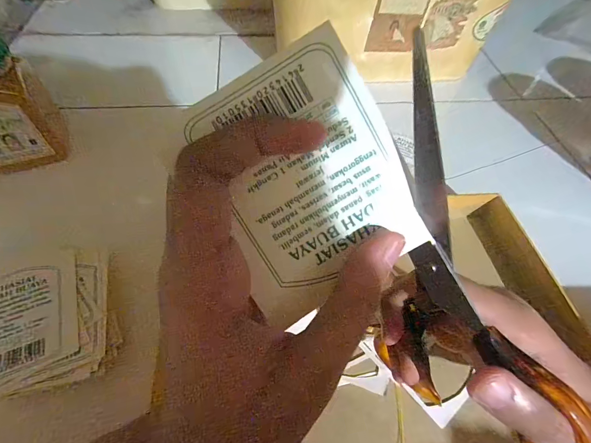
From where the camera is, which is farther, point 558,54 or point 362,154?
point 558,54

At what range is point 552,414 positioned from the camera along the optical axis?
101mm

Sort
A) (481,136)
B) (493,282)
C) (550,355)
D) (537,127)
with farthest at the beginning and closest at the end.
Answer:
(481,136) → (537,127) → (493,282) → (550,355)

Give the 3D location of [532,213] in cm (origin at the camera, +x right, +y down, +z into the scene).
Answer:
(29.3, -1.0, 38.6)

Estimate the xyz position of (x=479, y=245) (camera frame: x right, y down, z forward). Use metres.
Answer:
(0.163, 0.022, 0.277)

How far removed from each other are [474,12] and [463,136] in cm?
15.6

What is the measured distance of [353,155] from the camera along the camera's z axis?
0.106m

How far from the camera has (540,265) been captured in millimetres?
236

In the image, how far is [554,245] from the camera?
36.7cm

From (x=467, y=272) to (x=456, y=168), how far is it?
0.779 feet

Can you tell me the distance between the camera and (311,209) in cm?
10.9

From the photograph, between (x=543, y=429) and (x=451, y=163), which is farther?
(x=451, y=163)

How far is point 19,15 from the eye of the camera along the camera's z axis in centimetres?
47.4

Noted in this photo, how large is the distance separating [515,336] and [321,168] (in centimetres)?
10.8

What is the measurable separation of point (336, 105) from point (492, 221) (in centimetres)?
23.3

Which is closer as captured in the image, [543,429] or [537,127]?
[543,429]

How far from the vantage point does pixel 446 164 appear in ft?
1.555

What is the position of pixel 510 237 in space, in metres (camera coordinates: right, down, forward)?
(0.176, 0.013, 0.257)

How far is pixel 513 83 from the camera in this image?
424 mm

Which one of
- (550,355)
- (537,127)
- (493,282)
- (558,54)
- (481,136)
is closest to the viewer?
(550,355)

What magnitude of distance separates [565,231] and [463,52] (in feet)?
0.807

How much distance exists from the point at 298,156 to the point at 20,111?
0.292 metres

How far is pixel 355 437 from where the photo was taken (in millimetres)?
192
